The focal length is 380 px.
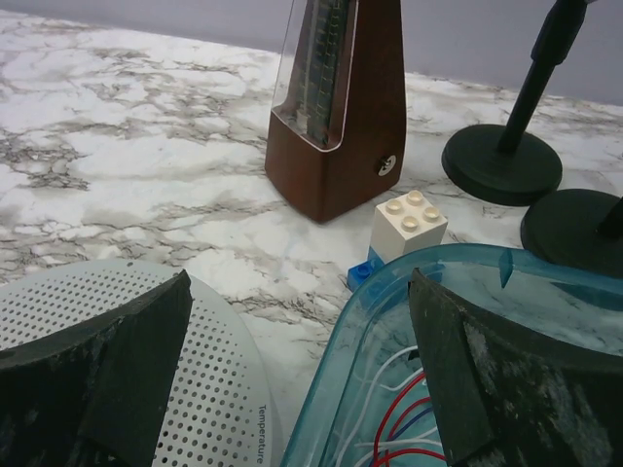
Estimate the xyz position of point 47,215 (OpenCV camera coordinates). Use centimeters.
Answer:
(-24.1, -1.8, 34.1)

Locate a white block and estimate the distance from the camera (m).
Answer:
[409, 226], 0.222 m

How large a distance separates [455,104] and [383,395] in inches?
14.25

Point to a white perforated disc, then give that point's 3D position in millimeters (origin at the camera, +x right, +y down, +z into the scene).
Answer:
[214, 360], at (-48, 60, 184)

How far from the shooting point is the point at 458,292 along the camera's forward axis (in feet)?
0.673

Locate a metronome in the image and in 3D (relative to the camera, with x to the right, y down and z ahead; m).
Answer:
[336,107], at (0.016, -0.091, 0.272)

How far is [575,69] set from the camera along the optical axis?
449 mm

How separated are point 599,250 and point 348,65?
232mm

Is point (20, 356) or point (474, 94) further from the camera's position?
point (474, 94)

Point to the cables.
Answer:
[394, 428]

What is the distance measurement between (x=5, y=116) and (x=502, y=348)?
1.875 ft

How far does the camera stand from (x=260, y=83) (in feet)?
1.608

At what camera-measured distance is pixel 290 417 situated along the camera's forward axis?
229 mm

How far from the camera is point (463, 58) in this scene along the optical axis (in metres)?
0.481

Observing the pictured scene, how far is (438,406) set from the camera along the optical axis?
11.8 centimetres

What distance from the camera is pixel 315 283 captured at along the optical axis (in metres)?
0.291

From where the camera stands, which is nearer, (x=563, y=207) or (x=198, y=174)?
(x=563, y=207)

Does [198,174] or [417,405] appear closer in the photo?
[417,405]

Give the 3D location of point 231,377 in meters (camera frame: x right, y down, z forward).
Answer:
(-0.039, 0.066, 0.178)

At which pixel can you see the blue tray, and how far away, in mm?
[409, 268], 199 mm

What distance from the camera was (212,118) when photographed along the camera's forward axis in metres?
0.439

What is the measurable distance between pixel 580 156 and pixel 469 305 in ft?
1.230
